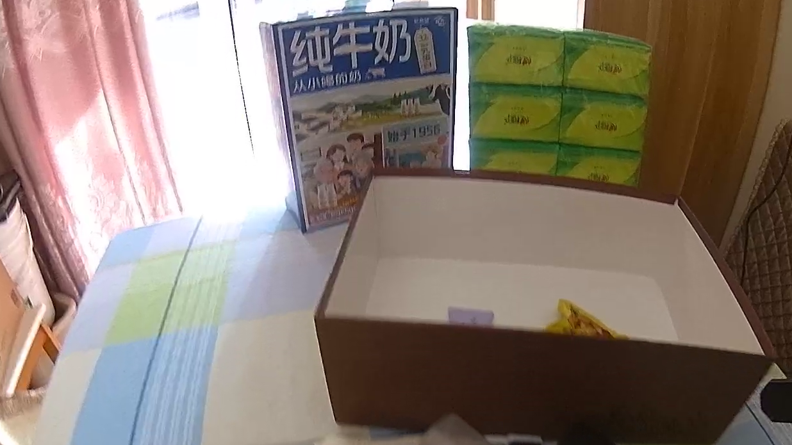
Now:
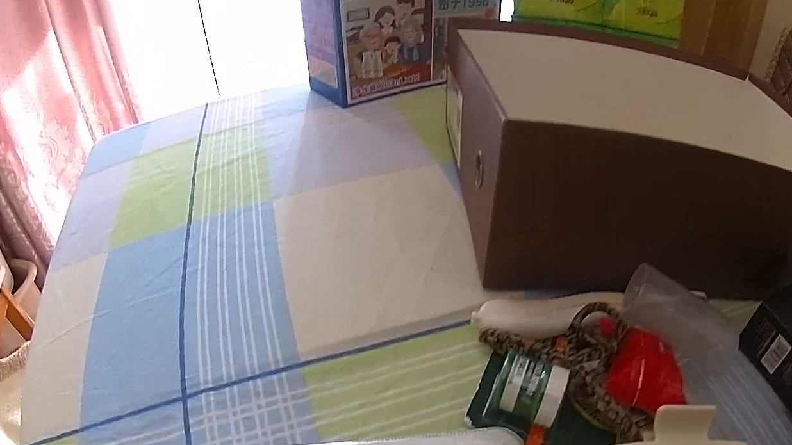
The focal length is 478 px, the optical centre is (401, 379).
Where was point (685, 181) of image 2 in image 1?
[480, 355]
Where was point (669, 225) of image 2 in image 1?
[478, 388]
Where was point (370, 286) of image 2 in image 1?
[260, 411]
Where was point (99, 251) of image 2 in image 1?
[96, 346]
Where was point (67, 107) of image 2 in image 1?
[114, 164]
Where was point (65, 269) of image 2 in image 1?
[70, 356]
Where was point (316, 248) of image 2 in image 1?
[235, 373]
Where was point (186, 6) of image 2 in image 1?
[225, 80]
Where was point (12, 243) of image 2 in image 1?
[57, 278]
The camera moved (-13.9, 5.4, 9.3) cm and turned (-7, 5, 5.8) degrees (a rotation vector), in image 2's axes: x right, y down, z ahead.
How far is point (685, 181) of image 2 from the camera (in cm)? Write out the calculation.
Match in image 1: (480, 355)
Lens distortion: too large to triangulate
Depth ≈ 21.9 cm
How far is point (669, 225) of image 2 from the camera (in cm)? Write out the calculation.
Match in image 1: (478, 388)
Lens distortion: too large to triangulate
Depth ≈ 24.6 cm
